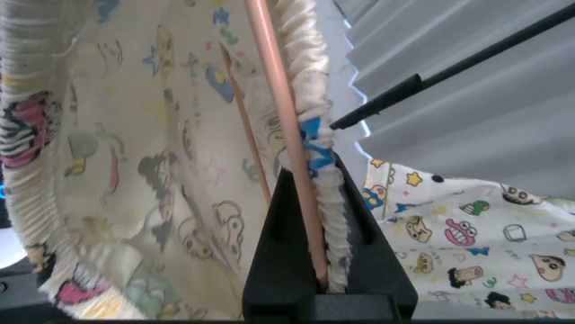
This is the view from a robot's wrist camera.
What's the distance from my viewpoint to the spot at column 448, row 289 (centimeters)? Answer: 55.2 cm
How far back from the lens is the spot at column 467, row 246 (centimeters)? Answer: 45.5 cm
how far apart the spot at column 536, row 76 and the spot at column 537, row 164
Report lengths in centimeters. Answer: 29.0 cm
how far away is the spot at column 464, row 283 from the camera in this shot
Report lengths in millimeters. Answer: 531 mm
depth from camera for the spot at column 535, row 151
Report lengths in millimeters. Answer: 944 mm
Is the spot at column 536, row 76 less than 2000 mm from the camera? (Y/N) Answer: Y
